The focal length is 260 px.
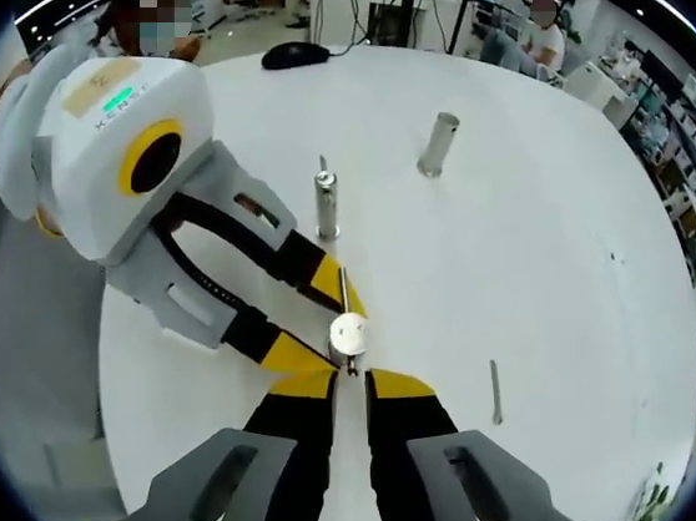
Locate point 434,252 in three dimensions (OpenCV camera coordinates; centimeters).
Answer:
(6.9, -0.6, 20.4)

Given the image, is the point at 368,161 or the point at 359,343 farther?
the point at 368,161

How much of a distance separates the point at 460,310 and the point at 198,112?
197 mm

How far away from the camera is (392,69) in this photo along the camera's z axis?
33.8 cm

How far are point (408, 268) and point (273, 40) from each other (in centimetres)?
310.1

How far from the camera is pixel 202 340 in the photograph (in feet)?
0.330

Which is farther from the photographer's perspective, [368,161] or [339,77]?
[339,77]

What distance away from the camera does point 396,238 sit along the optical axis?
207 millimetres

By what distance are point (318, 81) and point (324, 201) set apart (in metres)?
0.263

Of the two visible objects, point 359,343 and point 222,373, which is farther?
point 222,373

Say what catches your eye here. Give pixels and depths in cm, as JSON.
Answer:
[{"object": "loose cotter pin", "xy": [497, 391], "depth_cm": 15.8}]

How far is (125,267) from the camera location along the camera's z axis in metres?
0.082

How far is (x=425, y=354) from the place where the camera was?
0.170 m

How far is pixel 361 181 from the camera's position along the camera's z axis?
0.229 meters

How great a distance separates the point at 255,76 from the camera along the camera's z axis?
1.045ft

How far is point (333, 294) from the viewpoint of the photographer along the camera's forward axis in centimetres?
13.6

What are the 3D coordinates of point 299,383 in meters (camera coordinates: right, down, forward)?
(-0.018, 0.048, 0.094)

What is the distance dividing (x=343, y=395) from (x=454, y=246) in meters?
0.144
